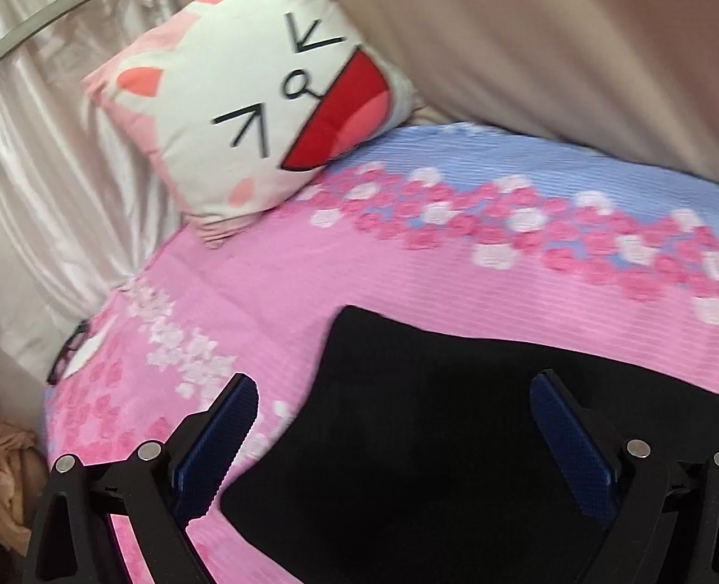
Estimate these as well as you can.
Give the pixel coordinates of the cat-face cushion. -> <247, 99>
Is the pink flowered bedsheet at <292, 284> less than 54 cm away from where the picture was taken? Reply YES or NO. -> YES
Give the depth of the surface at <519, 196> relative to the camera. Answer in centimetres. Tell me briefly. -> 30.9 cm.
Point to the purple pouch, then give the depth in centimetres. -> I can't tell, because I don't see any purple pouch.
